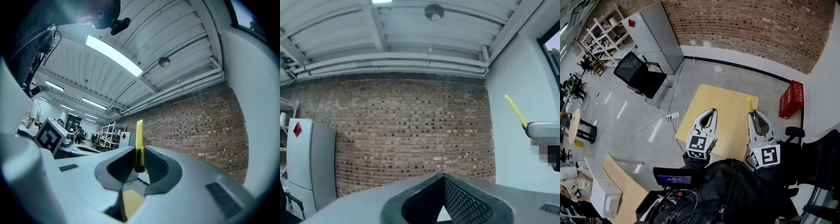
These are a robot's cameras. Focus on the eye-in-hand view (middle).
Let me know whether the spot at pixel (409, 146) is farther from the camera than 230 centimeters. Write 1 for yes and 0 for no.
0

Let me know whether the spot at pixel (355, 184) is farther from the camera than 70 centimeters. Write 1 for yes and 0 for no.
1

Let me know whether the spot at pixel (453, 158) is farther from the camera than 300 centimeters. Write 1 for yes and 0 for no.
0

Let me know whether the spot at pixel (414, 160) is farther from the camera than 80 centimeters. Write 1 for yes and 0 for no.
1

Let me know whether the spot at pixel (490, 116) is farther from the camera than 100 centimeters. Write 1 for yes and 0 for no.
1

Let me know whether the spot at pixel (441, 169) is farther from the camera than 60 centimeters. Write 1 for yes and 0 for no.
1

